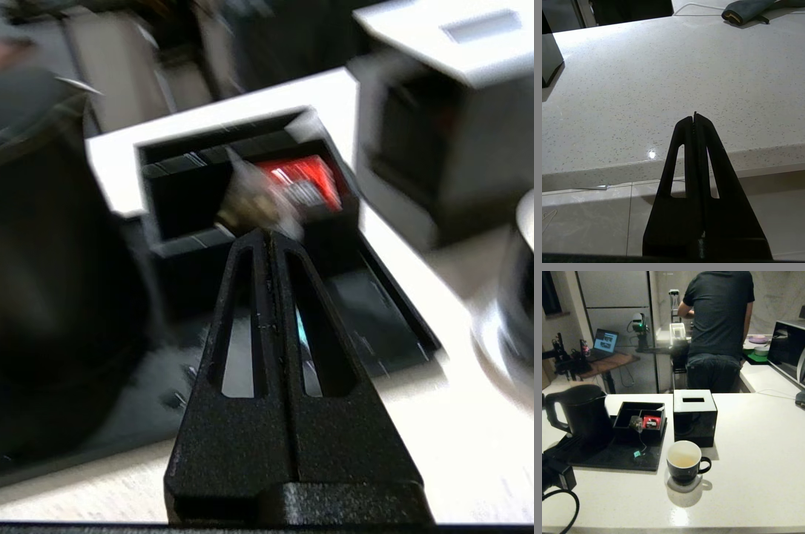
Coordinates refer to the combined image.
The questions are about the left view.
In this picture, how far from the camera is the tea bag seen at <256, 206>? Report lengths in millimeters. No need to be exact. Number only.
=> 347
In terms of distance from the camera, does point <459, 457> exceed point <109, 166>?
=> No
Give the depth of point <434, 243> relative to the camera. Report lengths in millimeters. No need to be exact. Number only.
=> 390
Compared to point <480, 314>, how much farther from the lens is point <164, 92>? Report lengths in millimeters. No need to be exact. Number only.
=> 1131
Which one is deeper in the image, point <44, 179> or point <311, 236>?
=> point <311, 236>
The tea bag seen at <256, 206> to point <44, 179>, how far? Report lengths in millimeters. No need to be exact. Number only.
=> 147
